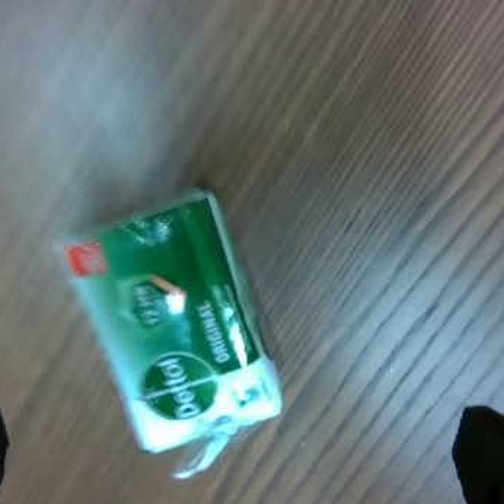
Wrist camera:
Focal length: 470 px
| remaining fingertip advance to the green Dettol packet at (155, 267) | 76mm |
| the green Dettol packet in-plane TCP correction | left by 24mm and up by 1mm |
